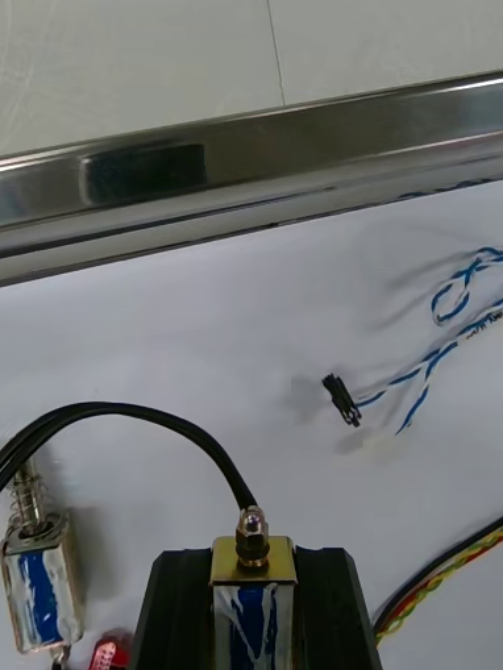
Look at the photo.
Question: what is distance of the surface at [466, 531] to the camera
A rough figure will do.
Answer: 17 cm, roughly.

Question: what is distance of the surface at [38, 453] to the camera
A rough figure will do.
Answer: 13 cm, roughly.

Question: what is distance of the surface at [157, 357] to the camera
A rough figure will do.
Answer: 13 cm, roughly.

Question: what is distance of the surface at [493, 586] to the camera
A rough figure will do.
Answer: 18 cm, roughly.

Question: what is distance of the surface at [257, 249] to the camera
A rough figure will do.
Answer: 13 cm, roughly.

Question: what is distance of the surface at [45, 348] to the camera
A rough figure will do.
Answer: 13 cm, roughly.

